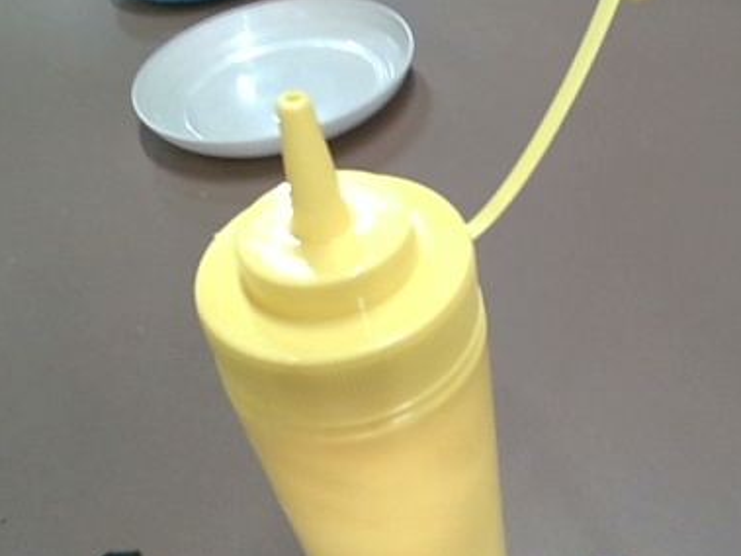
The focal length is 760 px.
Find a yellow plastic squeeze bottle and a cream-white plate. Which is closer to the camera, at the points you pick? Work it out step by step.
Yellow plastic squeeze bottle: at (343, 316), depth ≈ 14.3 cm
Cream-white plate: at (208, 91), depth ≈ 54.7 cm
Compare the depths: 14.3 < 54.7
Closer: yellow plastic squeeze bottle
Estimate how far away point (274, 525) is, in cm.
30.1
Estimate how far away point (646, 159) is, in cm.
43.5
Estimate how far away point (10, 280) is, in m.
0.432
